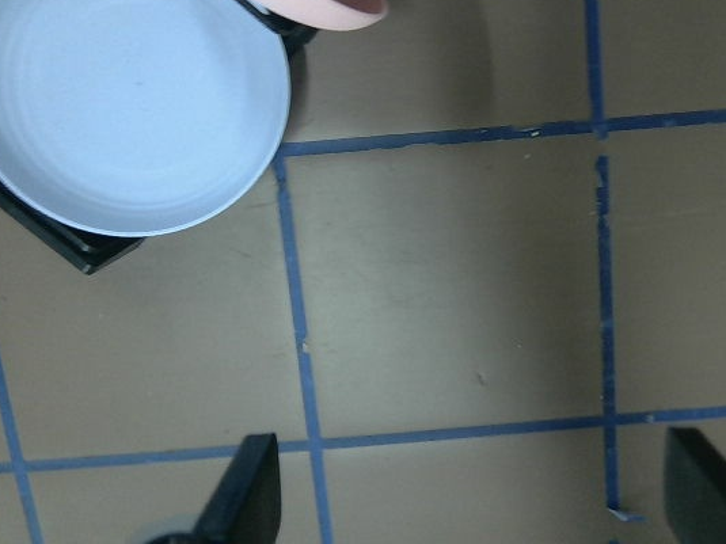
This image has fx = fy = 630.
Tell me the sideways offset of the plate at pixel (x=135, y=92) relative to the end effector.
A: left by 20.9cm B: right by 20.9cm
A
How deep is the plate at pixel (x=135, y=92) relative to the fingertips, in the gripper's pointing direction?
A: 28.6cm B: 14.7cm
A
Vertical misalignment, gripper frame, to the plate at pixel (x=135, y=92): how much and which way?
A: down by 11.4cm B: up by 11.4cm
B
